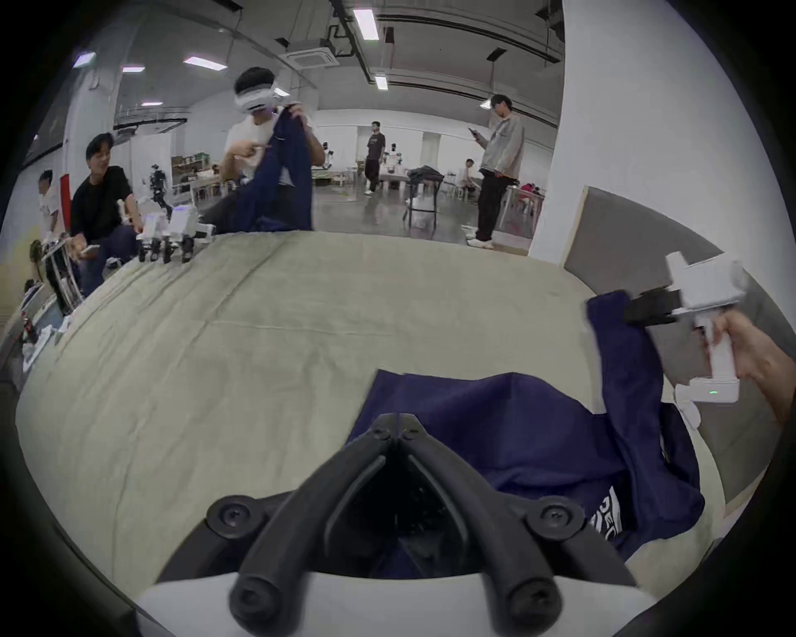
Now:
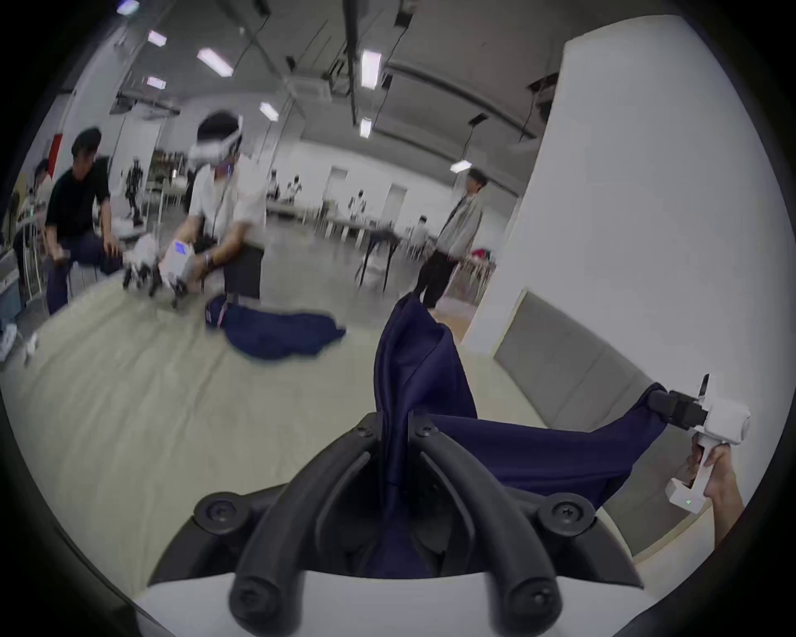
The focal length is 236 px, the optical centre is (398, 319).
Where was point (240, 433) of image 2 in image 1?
[266, 339]
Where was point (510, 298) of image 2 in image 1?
[571, 205]
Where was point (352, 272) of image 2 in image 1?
[399, 218]
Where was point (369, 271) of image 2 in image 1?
[416, 211]
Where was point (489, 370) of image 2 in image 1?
[563, 278]
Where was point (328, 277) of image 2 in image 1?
[375, 226]
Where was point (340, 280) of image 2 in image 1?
[388, 226]
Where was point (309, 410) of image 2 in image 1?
[355, 308]
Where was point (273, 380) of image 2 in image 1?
[313, 285]
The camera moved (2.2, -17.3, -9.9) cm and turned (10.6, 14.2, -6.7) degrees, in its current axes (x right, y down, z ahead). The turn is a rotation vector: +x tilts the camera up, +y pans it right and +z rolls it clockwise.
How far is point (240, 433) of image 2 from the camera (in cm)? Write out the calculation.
Match in image 1: (266, 339)
Lens distortion: too large to triangulate
Estimated depth ≈ 37.4 cm
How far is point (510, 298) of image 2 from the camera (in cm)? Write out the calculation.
Match in image 1: (571, 205)
Lens distortion: too large to triangulate
Estimated depth ≈ 126.5 cm
